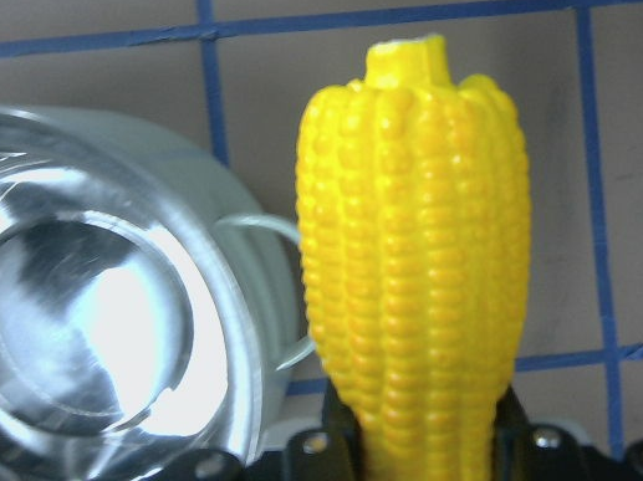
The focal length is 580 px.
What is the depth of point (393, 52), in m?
0.116
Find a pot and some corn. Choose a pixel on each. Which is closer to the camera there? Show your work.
Pot: at (96, 308), depth ≈ 34.7 cm
Corn: at (412, 259), depth ≈ 10.7 cm
Depths: 10.7 < 34.7
Closer: corn
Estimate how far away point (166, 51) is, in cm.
37.5
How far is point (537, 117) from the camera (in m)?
0.382
